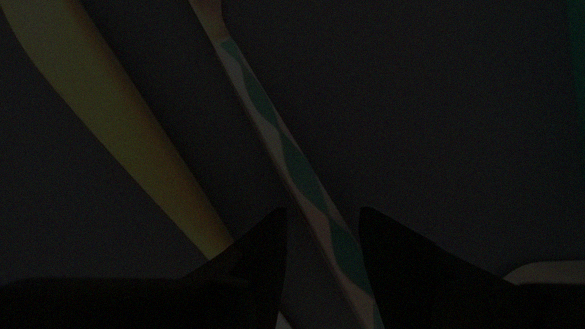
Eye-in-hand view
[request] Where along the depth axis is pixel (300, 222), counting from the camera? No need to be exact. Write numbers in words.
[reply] One hundred fifteen millimetres.
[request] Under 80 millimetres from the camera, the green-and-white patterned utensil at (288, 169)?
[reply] No.
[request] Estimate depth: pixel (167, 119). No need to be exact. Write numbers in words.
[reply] One hundred one millimetres.
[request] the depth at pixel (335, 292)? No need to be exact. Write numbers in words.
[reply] One hundred twenty-two millimetres.
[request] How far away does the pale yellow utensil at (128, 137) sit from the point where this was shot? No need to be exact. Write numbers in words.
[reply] Ninety-one millimetres.
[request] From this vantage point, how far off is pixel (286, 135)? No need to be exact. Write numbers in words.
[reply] One hundred five millimetres.
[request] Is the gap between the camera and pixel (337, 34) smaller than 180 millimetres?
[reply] Yes.
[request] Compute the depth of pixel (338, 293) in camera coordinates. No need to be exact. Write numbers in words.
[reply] One hundred twenty-two millimetres.
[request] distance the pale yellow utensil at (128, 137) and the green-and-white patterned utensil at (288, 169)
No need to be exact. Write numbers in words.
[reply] Fifty-two millimetres.
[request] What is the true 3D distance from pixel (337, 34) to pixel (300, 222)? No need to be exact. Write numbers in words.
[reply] Seventy millimetres.
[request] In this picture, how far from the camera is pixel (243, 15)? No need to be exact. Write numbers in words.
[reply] Ninety-eight millimetres.
